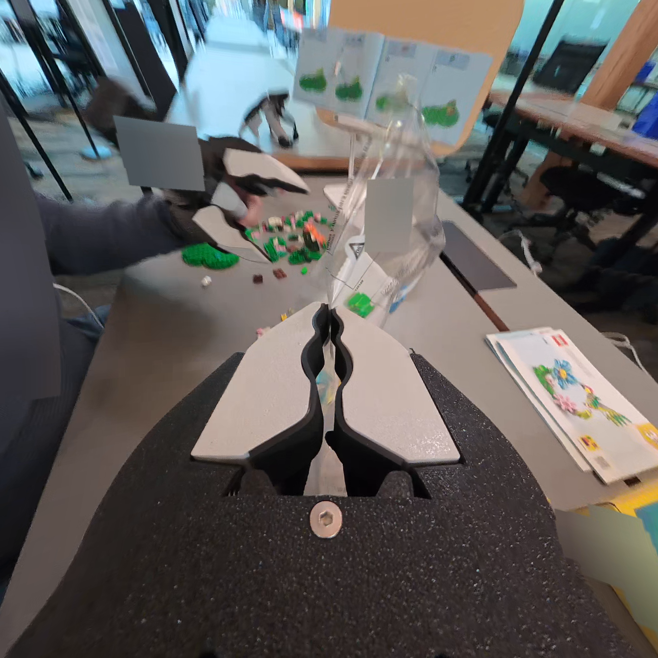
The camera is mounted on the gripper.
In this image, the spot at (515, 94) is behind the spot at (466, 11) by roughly 1.16 m.
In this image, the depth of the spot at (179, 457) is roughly 0.06 m.
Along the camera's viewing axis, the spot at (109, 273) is 1.50 m out.
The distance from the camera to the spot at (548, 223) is 2.01 m.
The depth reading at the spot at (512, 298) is 0.52 m.
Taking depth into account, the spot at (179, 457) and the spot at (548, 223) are 2.66 m apart.
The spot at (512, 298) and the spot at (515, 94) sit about 1.87 m from each other.
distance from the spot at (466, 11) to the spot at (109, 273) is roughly 1.77 m
